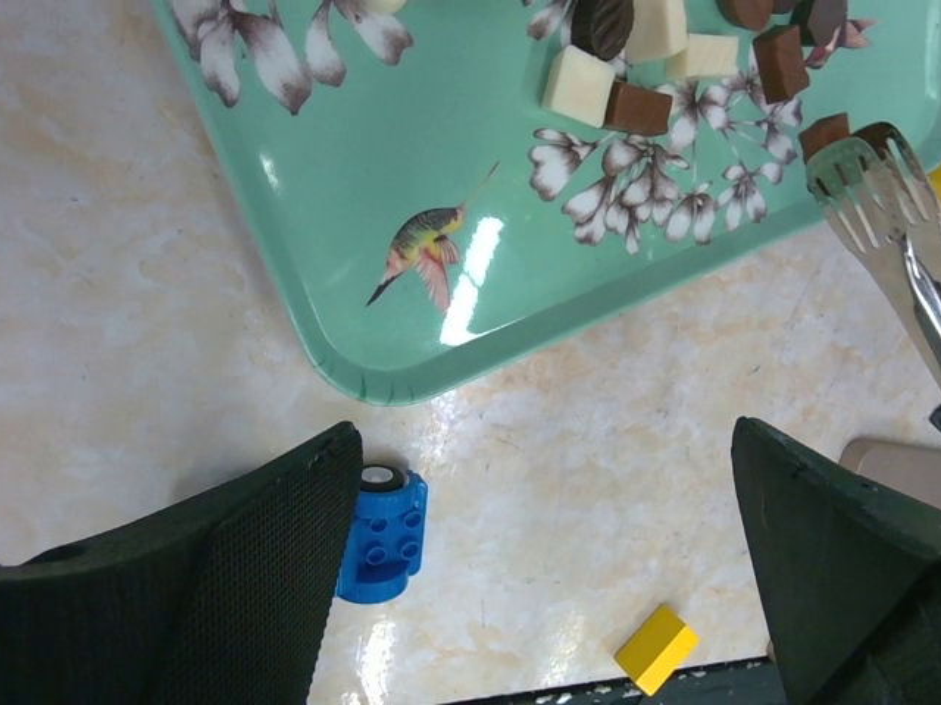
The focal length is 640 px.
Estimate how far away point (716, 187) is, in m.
0.350
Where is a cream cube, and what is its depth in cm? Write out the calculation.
Pixel: (577, 84)
Edges: (570, 116), (590, 56)
Size in pixels = sqrt((590 - 570)**2 + (116 - 56)**2) = 63 px
Real size ~ 2.6 cm
Distance = focal length * real size / size in pixels = 640 * 2.6 / 63 = 26.4 cm
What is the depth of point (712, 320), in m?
0.384
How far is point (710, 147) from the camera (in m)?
0.339
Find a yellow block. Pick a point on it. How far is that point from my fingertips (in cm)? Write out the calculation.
Where the fingertips would meet: pixel (547, 435), depth ~ 14.9 cm
Yellow block: pixel (659, 645), depth ~ 41.6 cm
Ahead = object depth - fingertip depth = 41.6 - 14.9 = 26.7 cm
Right of the fingertips ~ 7.4 cm
Down from the fingertips ~ 17.4 cm
Total distance = sqrt(ahead**2 + right**2 + down**2) = sqrt(26.7**2 + 7.4**2 + 17.4**2) = 32.7 cm
